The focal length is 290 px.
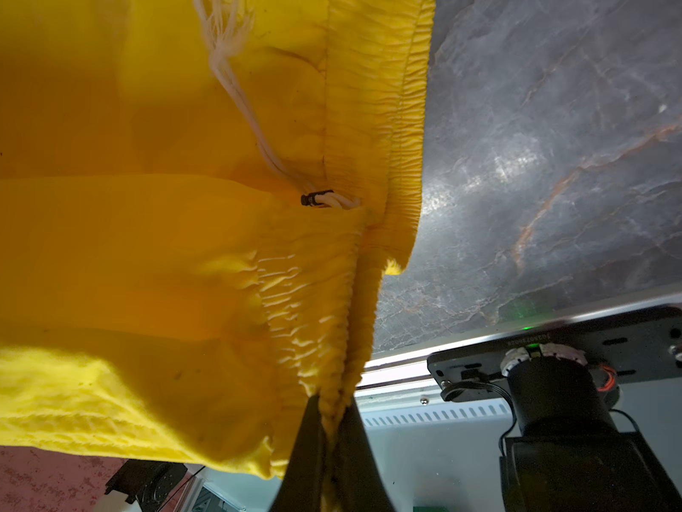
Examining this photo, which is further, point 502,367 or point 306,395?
point 502,367

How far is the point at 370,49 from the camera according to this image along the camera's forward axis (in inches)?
6.44

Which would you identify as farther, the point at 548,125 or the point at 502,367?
the point at 502,367

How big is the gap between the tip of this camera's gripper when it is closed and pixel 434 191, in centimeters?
17.3

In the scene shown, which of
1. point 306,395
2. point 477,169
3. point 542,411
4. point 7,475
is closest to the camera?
point 306,395

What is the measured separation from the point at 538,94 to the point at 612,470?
210mm

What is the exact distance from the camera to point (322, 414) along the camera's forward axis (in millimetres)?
82

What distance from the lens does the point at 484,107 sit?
18.4 cm

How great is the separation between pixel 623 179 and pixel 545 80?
0.268ft

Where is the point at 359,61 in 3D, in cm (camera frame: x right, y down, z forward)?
(1.0, -10.6, 16.5)

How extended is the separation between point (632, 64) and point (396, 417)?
0.386 meters

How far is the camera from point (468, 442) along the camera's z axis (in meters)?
0.387

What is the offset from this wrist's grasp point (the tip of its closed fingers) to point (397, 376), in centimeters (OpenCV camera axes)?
(7.3, 8.6, 25.3)

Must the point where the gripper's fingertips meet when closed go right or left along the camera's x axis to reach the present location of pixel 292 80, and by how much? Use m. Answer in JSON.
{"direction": "left", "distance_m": 0.025}

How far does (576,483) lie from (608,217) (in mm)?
158

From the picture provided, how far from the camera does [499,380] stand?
0.253 meters

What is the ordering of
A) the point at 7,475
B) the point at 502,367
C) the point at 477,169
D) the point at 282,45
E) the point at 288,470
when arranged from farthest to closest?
the point at 7,475, the point at 502,367, the point at 477,169, the point at 282,45, the point at 288,470

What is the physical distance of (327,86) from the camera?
0.171 metres

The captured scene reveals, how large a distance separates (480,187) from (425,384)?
228mm

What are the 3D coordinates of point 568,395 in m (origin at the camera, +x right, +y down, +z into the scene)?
(0.175, 0.101, 0.235)

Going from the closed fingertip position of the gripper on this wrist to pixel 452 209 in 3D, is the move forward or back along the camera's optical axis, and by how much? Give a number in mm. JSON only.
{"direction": "forward", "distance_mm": 129}

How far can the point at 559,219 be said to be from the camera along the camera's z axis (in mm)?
213

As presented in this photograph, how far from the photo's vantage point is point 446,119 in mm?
191

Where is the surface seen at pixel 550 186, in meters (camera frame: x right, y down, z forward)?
(0.142, -0.045, 0.202)

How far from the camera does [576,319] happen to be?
0.260 m

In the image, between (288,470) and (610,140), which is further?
(610,140)

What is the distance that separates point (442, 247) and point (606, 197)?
0.107 metres
